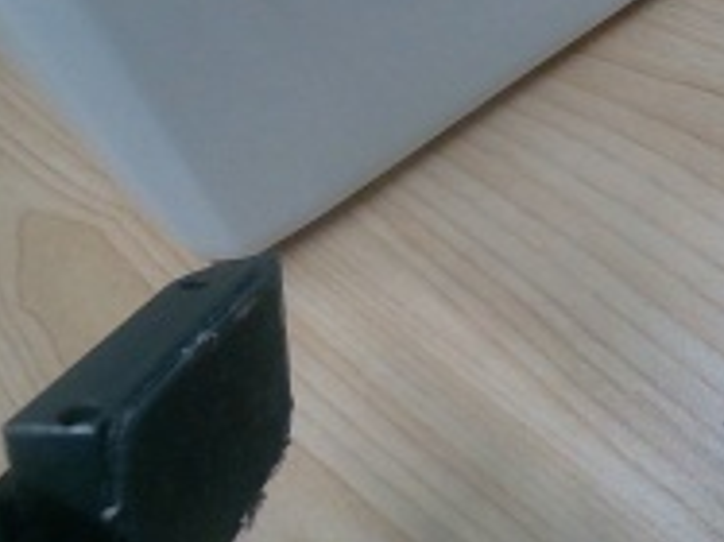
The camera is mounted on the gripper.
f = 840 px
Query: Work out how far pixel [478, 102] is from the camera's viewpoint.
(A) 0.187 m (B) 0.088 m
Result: A
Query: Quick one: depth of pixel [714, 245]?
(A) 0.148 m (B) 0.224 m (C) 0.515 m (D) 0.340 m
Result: A
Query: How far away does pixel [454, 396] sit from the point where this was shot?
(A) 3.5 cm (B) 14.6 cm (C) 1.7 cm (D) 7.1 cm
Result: B
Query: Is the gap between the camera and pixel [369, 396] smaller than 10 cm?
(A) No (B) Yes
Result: A
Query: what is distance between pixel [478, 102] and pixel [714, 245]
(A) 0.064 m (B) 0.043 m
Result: A
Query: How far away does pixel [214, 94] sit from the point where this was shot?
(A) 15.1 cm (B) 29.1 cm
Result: A
